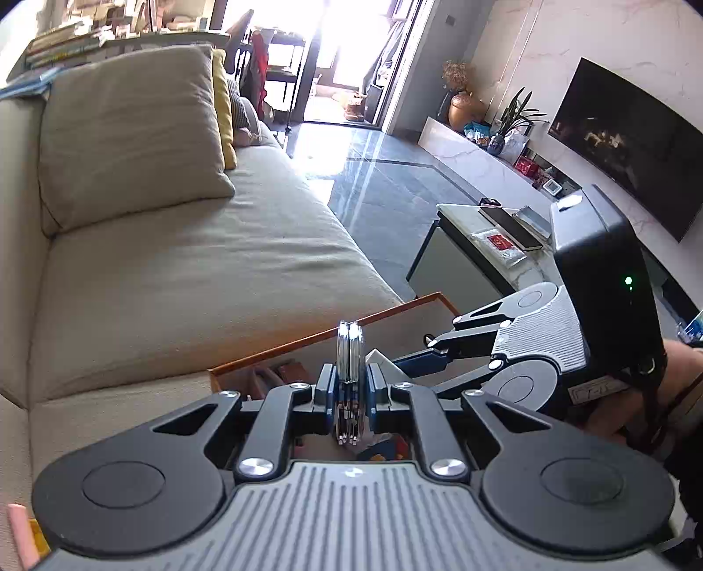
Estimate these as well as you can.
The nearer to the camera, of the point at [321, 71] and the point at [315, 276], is the point at [315, 276].
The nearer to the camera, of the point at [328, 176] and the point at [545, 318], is the point at [545, 318].
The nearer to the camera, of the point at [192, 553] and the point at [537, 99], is the point at [192, 553].
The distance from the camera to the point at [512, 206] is 2.05 metres.
